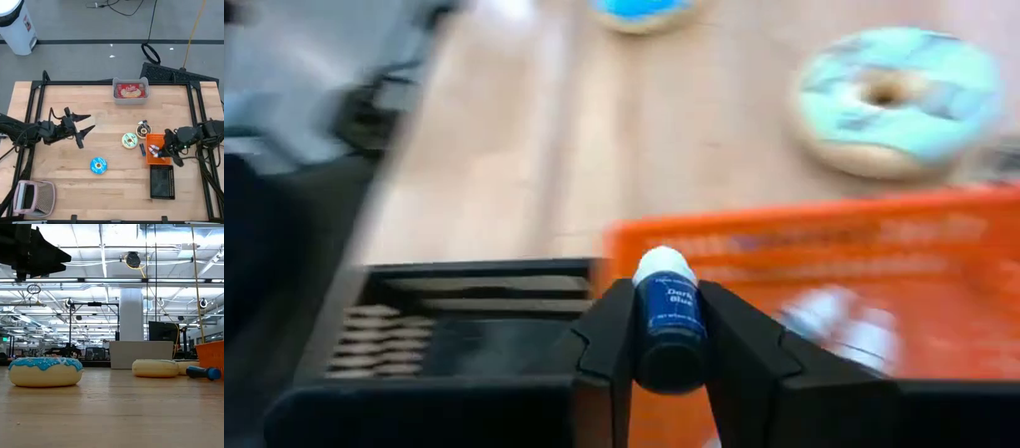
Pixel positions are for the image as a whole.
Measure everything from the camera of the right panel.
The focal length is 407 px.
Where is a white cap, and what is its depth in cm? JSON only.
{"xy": [664, 264], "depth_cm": 10.5}
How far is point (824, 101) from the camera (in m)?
0.196
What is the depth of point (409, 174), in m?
0.338
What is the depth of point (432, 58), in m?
0.411
